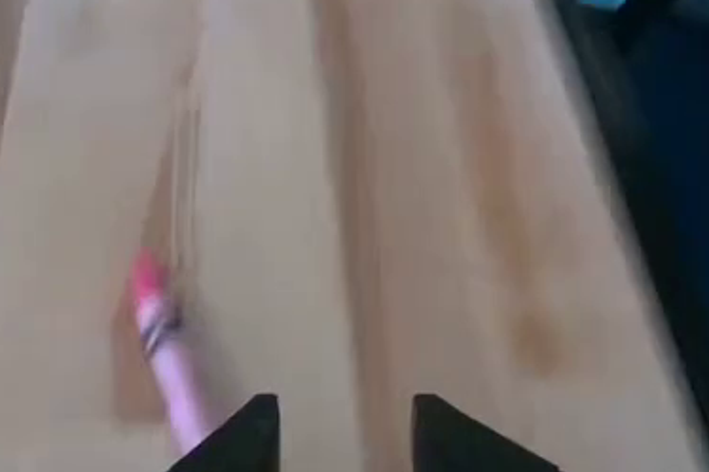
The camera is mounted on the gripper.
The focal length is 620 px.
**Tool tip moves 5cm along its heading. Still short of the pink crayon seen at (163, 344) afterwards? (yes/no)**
No

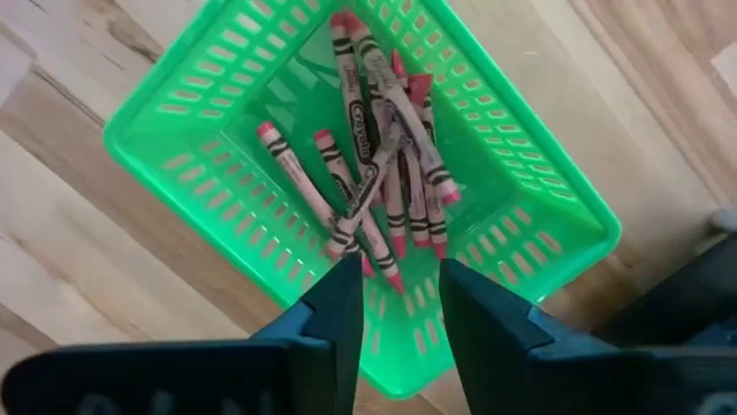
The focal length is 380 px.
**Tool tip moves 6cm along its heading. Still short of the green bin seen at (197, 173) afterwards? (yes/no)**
No

